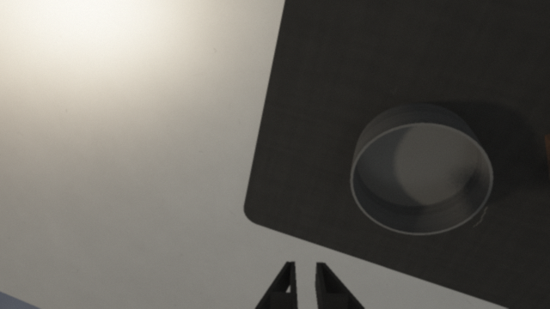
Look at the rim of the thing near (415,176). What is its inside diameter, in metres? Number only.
0.056
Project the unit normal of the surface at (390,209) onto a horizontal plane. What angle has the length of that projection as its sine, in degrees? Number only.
87
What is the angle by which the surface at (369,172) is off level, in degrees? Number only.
0
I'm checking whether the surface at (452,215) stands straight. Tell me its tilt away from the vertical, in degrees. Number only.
1
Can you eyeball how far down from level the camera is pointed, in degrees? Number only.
58
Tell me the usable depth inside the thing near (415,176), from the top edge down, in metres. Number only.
0.021
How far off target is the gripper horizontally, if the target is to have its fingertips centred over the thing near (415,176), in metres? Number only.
0.043
